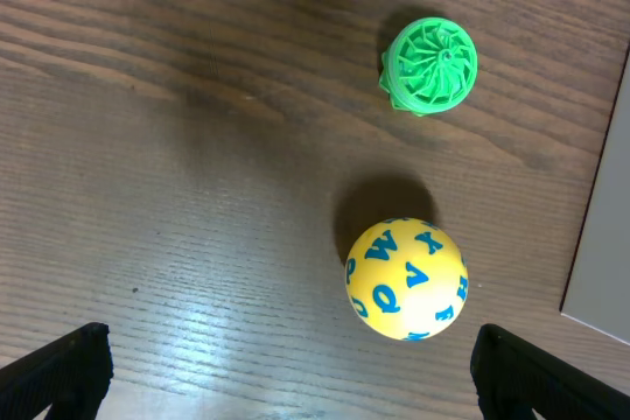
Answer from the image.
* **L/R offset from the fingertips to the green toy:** 79 millimetres to the right
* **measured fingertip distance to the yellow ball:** 104 millimetres
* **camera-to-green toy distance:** 205 millimetres
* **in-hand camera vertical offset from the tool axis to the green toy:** 56 millimetres up
